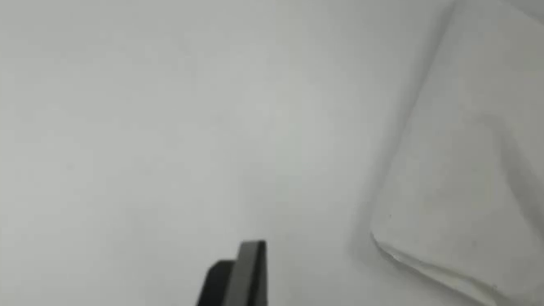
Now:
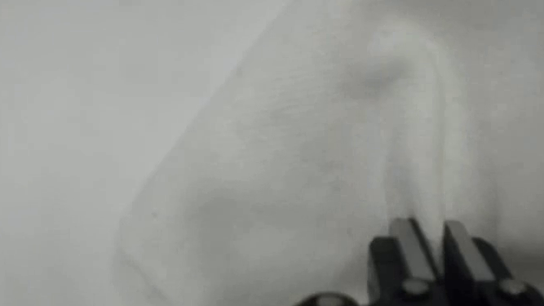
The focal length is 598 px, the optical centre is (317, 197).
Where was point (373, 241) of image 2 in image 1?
moved
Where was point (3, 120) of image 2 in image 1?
[91, 242]
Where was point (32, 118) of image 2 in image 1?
[108, 239]
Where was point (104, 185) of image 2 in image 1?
[159, 268]
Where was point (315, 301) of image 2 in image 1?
on the gripper
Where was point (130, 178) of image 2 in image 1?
[173, 262]
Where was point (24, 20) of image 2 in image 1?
[93, 187]
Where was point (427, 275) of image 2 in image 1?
on the gripper
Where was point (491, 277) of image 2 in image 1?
on the gripper
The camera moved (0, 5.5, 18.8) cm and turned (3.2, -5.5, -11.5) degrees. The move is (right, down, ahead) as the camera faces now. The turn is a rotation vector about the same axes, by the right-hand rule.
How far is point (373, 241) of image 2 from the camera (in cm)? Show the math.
Same point in image 1: it moved, so can't triangulate
Depth ~ 16.4 cm
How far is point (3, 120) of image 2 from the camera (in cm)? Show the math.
Same point in image 1: (91, 242)
Lens distortion: small
With the camera's turn undone = (91, 242) rotated by (-3.2, 5.5, 11.5) degrees = (146, 234)
Disparity in x = 146 - 3 = 143 px
Pixels from centre = 146 - 317 = -171 px
Depth = (focal length * move right - pixels from centre * move ahead) / disparity = (598 * 0 - (-171) * 18.8) / 143 = (0 - (-3214.8)) / 143 = 3214.8 / 143 = 22.5 cm
